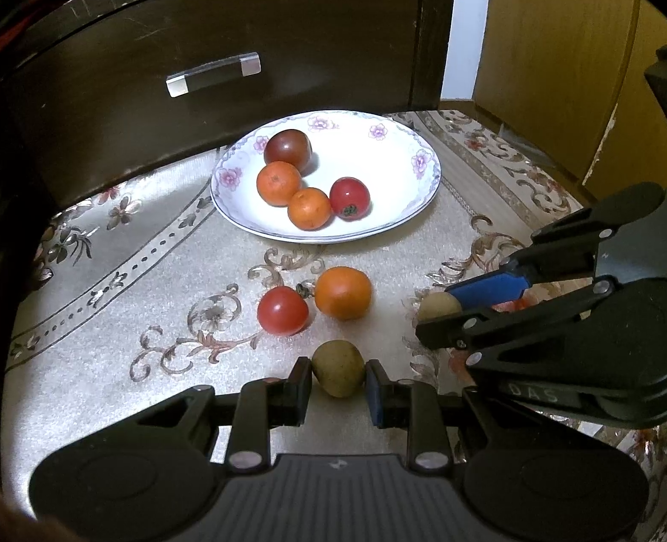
1. Please identify which of pixel (521, 410) and pixel (451, 173) is nearest the camera.
pixel (521, 410)
2. So how much further back is pixel (162, 153) than pixel (174, 56), then? [mm] A rough figure will do. Number only.
72
3. depth of pixel (127, 277)
[mm] A rough figure will do. Number only.
214
4. Along the viewing direction, how far away is pixel (468, 153)? [mm] A rough figure will do. Number only.
300
5. If I drew a straight line from pixel (127, 277) to pixel (508, 147), how long would it be? [mm] A rough figure will do. Number only.
410
6. What's the straight distance from pixel (451, 173) over to pixel (468, 153)? [mm] A rough figure will do. Number only.
50
7. Are the camera and pixel (508, 147) separated by more than 600 mm? True or false?
false
